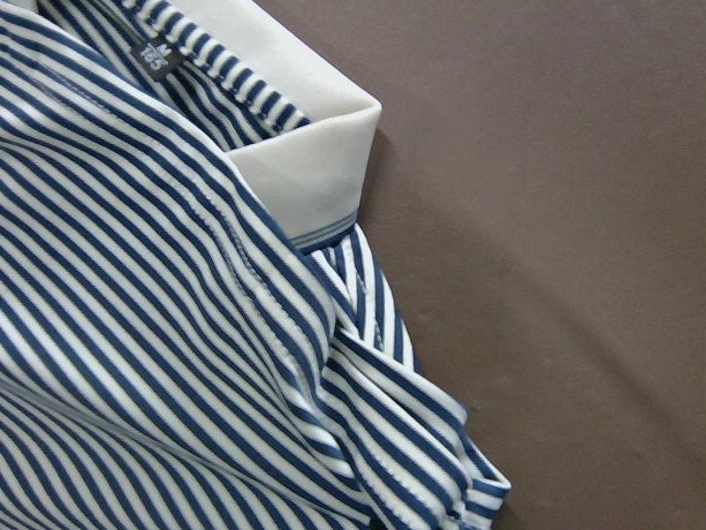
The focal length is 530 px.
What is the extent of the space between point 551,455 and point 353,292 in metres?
0.088

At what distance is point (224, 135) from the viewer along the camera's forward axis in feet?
0.615

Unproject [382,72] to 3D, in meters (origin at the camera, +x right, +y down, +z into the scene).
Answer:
(0.011, -0.069, 0.190)

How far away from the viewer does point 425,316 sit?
187 millimetres

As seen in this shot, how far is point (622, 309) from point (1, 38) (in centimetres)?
22.8

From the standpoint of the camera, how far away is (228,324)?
6.54 inches

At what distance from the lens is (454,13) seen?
18.8 cm

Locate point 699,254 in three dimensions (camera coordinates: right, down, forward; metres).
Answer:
(0.117, -0.004, 0.178)

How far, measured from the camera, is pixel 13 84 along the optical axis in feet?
0.575

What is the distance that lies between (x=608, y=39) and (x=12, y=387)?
230 millimetres

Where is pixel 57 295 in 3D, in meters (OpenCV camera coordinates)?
(-0.097, 0.010, 0.174)

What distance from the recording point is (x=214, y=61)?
0.183m

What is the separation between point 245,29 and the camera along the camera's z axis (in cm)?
18.4

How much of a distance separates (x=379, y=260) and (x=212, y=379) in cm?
6.9

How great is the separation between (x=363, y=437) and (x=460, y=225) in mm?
78

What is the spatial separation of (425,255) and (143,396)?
4.05 inches

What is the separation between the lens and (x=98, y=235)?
0.575 feet

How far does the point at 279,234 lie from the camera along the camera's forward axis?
6.43 inches
